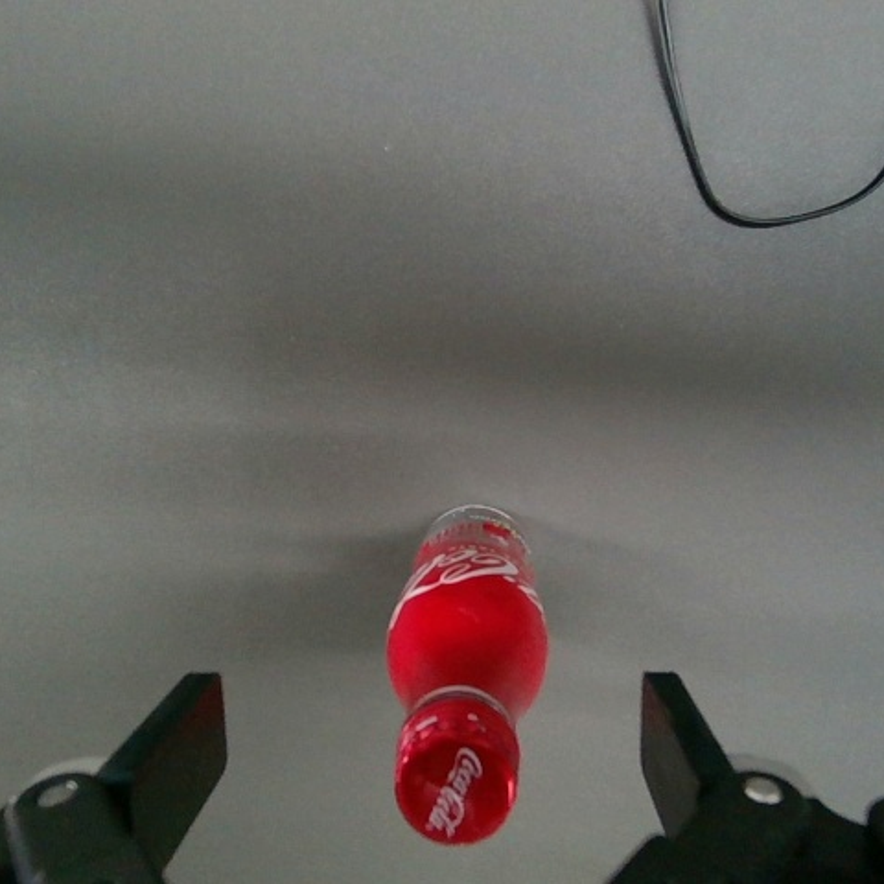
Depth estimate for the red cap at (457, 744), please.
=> 15 centimeters
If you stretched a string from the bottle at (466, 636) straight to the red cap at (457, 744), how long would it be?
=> 5 centimeters
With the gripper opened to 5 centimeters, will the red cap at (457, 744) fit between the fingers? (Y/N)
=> Y
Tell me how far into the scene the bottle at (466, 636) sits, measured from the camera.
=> 19 centimeters
